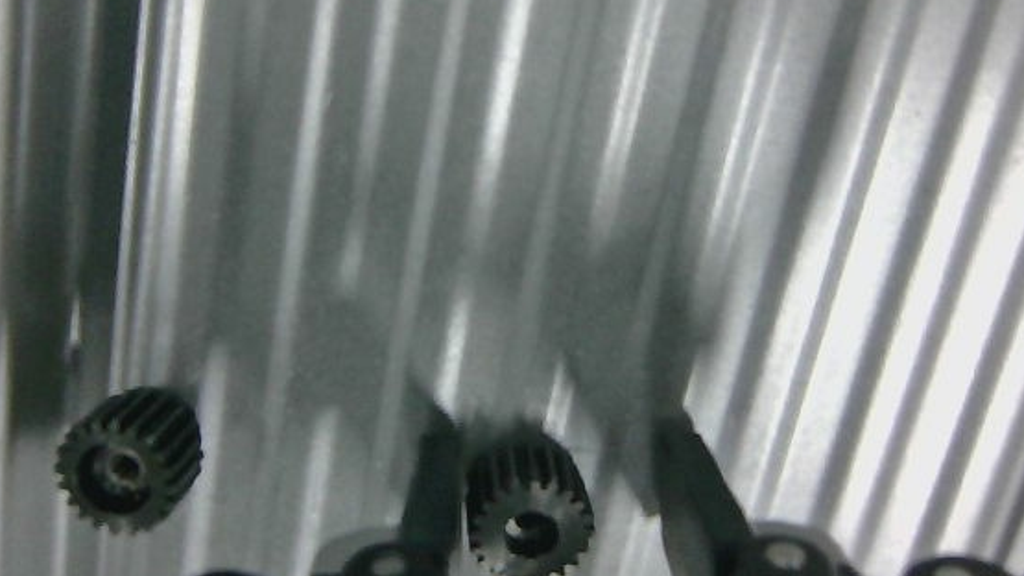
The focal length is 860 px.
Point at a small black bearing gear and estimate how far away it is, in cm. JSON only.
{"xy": [130, 458], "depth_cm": 14.4}
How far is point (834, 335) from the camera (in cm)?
14.7
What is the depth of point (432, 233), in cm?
14.3
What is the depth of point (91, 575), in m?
0.159
